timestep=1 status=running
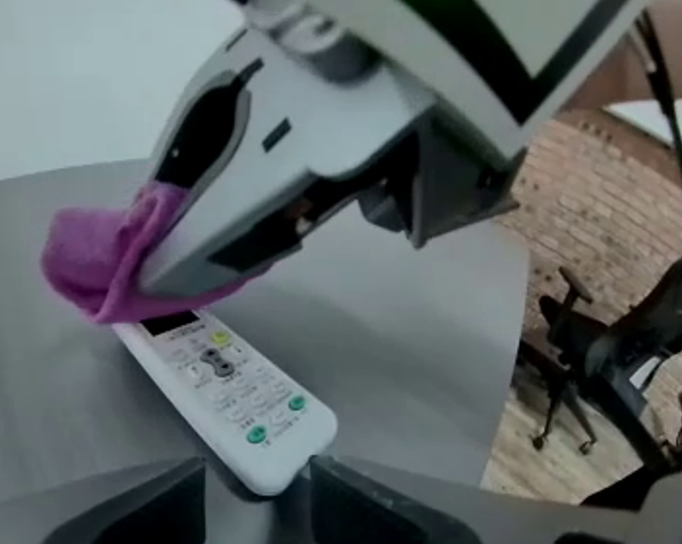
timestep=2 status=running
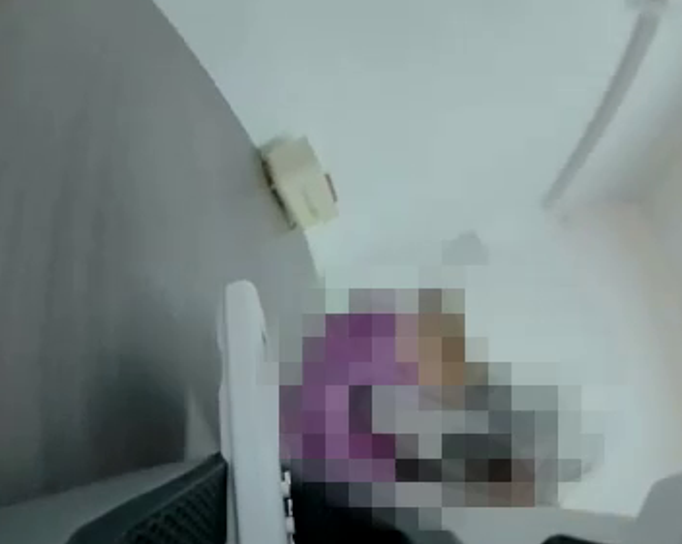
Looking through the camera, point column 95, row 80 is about one hundred thirty-six millimetres away.
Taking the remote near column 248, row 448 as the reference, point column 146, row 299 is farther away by forty millimetres.
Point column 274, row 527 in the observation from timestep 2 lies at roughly sixty-nine millimetres from the camera.
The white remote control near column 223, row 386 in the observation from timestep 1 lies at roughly one hundred two millimetres from the camera.
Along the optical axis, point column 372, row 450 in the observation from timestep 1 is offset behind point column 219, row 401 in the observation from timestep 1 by twenty-eight millimetres.
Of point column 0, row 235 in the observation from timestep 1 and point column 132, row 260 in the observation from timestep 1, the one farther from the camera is point column 0, row 235 in the observation from timestep 1.
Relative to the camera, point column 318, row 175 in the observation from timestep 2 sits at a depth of six hundred eighty-four millimetres.
